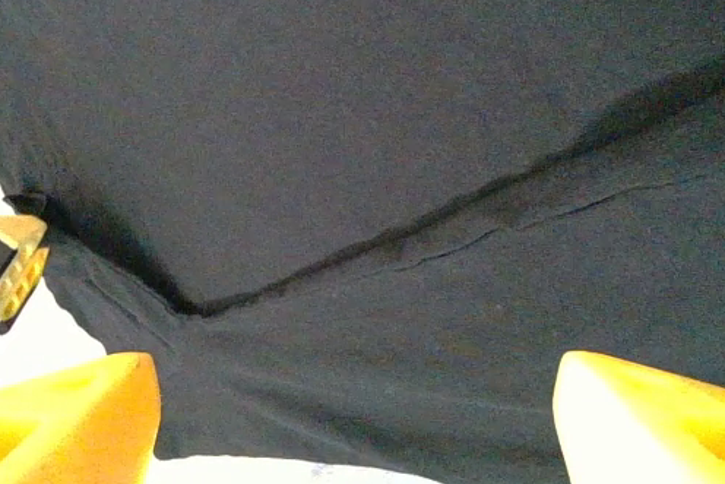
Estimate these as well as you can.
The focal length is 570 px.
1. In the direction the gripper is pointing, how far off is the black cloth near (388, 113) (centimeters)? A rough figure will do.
12 centimeters
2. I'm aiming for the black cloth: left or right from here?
Right
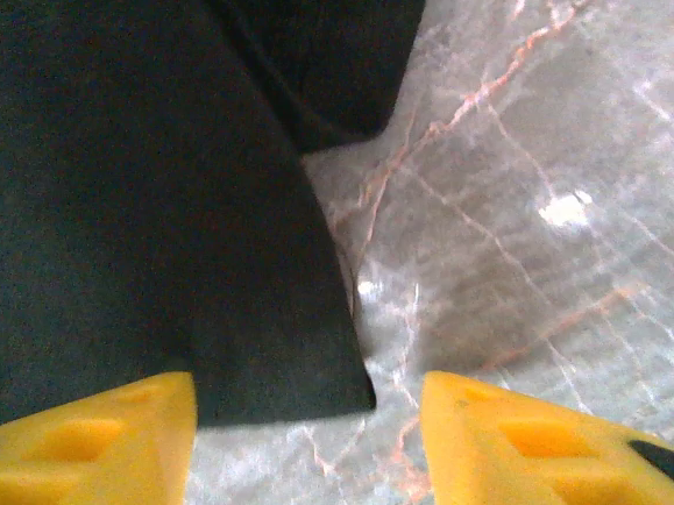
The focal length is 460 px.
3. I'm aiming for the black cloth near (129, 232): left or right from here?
Left
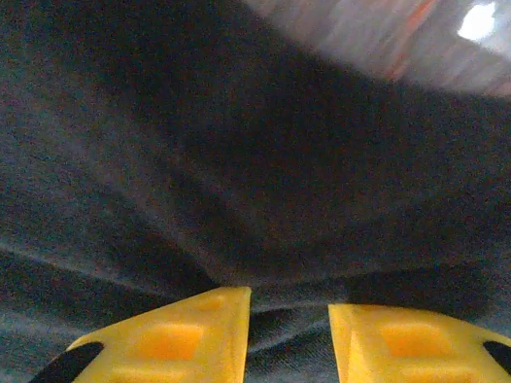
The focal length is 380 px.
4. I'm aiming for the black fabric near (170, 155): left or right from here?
Left
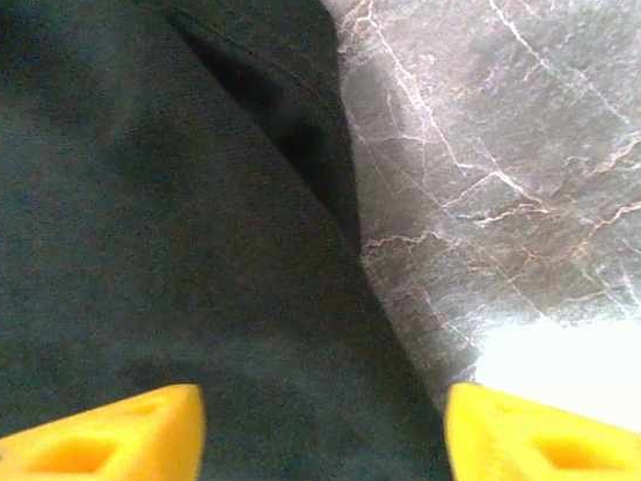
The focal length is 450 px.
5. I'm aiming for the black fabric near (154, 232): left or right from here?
Left
